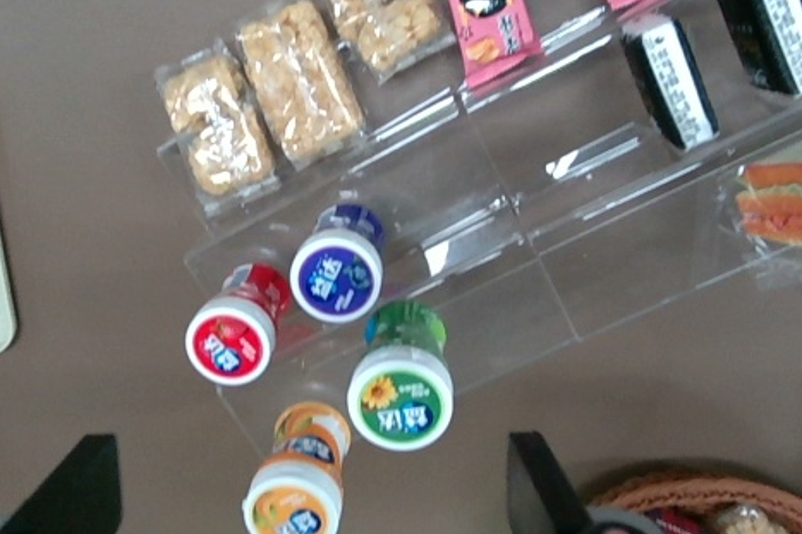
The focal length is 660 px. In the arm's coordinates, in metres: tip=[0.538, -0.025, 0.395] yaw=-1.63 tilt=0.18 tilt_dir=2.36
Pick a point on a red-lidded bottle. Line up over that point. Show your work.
Red-lidded bottle: pixel (230, 342)
Going straight down, the gripper lands at: (410, 150)
Offset right in the image ≈ -0.103 m
Offset up in the image ≈ -0.093 m
Image right, in the arm's axes = (cos(yaw), sin(yaw)) = (cos(-1.63), sin(-1.63)) = (-0.059, -0.998)
Image up, in the arm's axes = (-sin(yaw), cos(yaw)) = (0.998, -0.059)
Move = offset right × image right + offset up × image up = -0.103 × (-0.059, -0.998) + (-0.093) × (0.998, -0.059) = (-0.087, 0.108) m
New position = tip + move = (0.538, -0.025) + (-0.087, 0.108) = (0.451, 0.083) m
Length of the move = √((-0.087)² + 0.108²) = 0.139 m
Lined up to begin with (within 0.02 m)? 0.139 ≥ 0.02, so no
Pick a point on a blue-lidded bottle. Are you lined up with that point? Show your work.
Blue-lidded bottle: pixel (335, 273)
Going straight down, the gripper lands at: (410, 150)
Offset right in the image ≈ -0.035 m
Offset up in the image ≈ -0.046 m
Image right, in the arm's axes = (cos(yaw), sin(yaw)) = (cos(-1.63), sin(-1.63)) = (-0.059, -0.998)
Image up, in the arm's axes = (-sin(yaw), cos(yaw)) = (0.998, -0.059)
Move = offset right × image right + offset up × image up = -0.035 × (-0.059, -0.998) + (-0.046) × (0.998, -0.059) = (-0.044, 0.038) m
New position = tip + move = (0.538, -0.025) + (-0.044, 0.038) = (0.494, 0.013) m
Length of the move = √((-0.044)² + 0.038²) = 0.058 m
Lined up (within 0.02 m)? 0.058 ≥ 0.02, so no
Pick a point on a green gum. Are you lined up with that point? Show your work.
Green gum: pixel (401, 397)
Going straight down, the gripper lands at: (410, 150)
Offset right in the image ≈ 0.007 m
Offset up in the image ≈ -0.092 m
Image right, in the arm's axes = (cos(yaw), sin(yaw)) = (cos(-1.63), sin(-1.63)) = (-0.059, -0.998)
Image up, in the arm's axes = (-sin(yaw), cos(yaw)) = (0.998, -0.059)
Move = offset right × image right + offset up × image up = 0.007 × (-0.059, -0.998) + (-0.092) × (0.998, -0.059) = (-0.092, -0.002) m
New position = tip + move = (0.538, -0.025) + (-0.092, -0.002) = (0.446, -0.027) m
Length of the move = √((-0.092)² + (-0.002)²) = 0.092 m
Lined up (within 0.02 m)? 0.092 ≥ 0.02, so no
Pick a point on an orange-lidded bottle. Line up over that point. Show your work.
Orange-lidded bottle: pixel (294, 503)
Going straight down, the gripper lands at: (410, 150)
Offset right in the image ≈ -0.052 m
Offset up in the image ≈ -0.160 m
Image right, in the arm's axes = (cos(yaw), sin(yaw)) = (cos(-1.63), sin(-1.63)) = (-0.059, -0.998)
Image up, in the arm's axes = (-sin(yaw), cos(yaw)) = (0.998, -0.059)
Move = offset right × image right + offset up × image up = -0.052 × (-0.059, -0.998) + (-0.160) × (0.998, -0.059) = (-0.157, 0.061) m
New position = tip + move = (0.538, -0.025) + (-0.157, 0.061) = (0.381, 0.036) m
Length of the move = √((-0.157)² + 0.061²) = 0.168 m
Lined up to begin with (within 0.02 m)? 0.168 ≥ 0.02, so no
